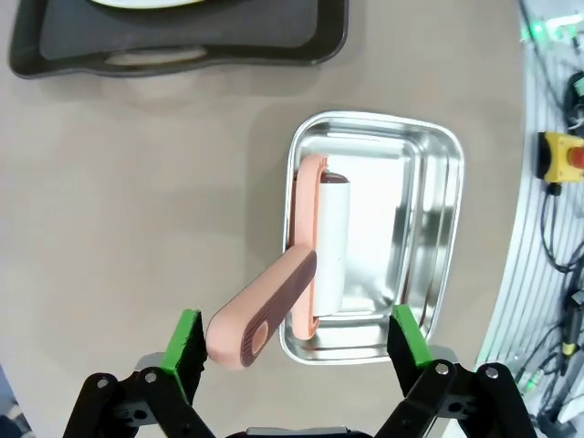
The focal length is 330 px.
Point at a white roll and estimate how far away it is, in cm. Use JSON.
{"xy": [333, 193], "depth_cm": 21.6}
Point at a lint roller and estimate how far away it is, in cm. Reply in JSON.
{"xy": [240, 328], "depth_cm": 11.6}
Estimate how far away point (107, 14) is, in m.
0.208
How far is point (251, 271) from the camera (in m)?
0.275
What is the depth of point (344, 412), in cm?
32.6
